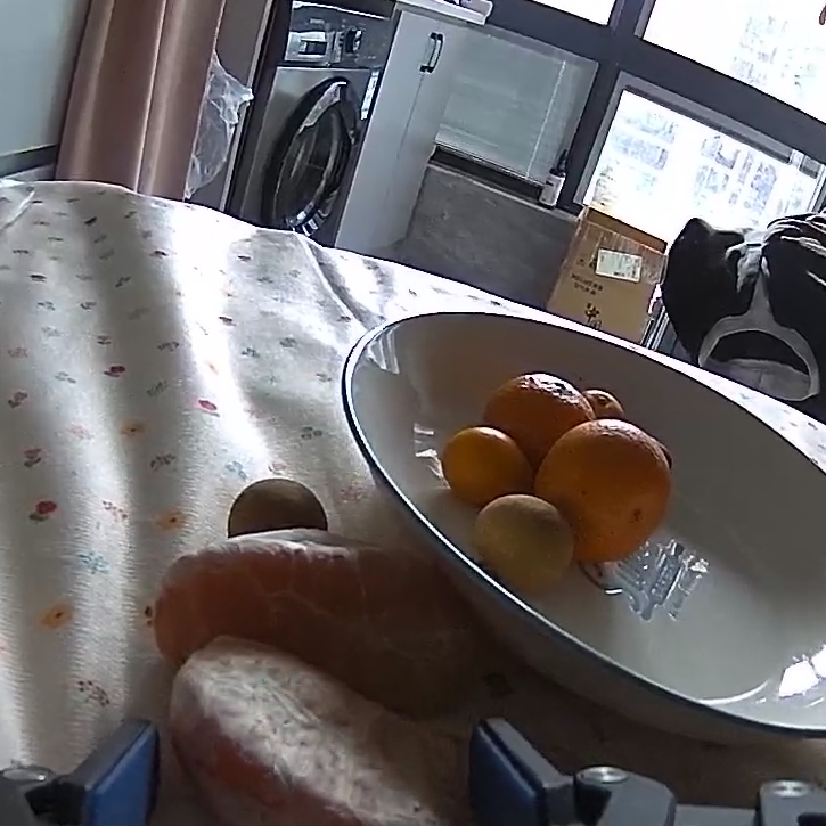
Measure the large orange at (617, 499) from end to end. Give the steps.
Physical size ≈ 4.0 cm
Endpoints: (573, 427), (643, 541)
Size in pixels = √((643 − 573)² + (541 − 427)²) = 134 px
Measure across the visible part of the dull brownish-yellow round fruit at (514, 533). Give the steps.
Physical size ≈ 2.8 cm
Endpoints: (487, 506), (559, 578)
Size in pixels = √((559 − 487)² + (578 − 506)²) = 102 px
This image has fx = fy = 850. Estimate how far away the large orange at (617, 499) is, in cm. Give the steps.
Distance from the camera = focal length × physical size ÷ size in pixels = 850 × 4.0 ÷ 134 = 25.4 cm
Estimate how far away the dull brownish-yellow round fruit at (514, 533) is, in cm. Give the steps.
Distance from the camera = focal length × physical size ÷ size in pixels = 850 × 2.8 ÷ 102 = 23.3 cm
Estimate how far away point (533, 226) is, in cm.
252.1
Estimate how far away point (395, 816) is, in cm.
14.3
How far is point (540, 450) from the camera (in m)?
0.265
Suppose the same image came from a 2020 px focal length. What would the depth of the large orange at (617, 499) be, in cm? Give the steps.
Distance from the camera = focal length × physical size ÷ size in pixels = 2020 × 4.0 ÷ 134 = 60.3 cm
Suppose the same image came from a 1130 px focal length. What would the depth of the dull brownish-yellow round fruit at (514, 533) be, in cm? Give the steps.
Distance from the camera = focal length × physical size ÷ size in pixels = 1130 × 2.8 ÷ 102 = 31.0 cm
